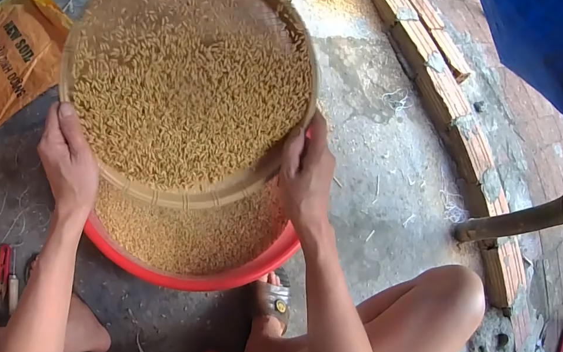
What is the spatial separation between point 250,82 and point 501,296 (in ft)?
2.875

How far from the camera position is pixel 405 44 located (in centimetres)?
100.2

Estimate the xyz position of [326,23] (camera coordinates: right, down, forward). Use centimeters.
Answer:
(15.3, -43.8, 99.0)

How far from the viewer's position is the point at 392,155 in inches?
35.30

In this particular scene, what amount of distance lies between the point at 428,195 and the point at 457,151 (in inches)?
6.40

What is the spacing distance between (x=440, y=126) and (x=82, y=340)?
0.996 meters

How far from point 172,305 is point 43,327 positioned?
37.4 centimetres

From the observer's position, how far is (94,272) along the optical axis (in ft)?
1.970

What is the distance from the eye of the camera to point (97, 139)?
1.102 ft

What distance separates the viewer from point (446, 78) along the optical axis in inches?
37.47

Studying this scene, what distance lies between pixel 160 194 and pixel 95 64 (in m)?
0.160

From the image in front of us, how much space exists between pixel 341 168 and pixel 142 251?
482 millimetres

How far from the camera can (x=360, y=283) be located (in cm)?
76.7

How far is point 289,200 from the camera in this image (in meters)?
0.387

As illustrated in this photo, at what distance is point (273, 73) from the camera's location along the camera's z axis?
36.5cm

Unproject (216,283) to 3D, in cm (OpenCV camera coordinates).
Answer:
(-9.5, 16.5, 53.2)

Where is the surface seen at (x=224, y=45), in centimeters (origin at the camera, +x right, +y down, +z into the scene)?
(-5.0, -12.6, 33.1)

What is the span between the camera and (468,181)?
91.5cm
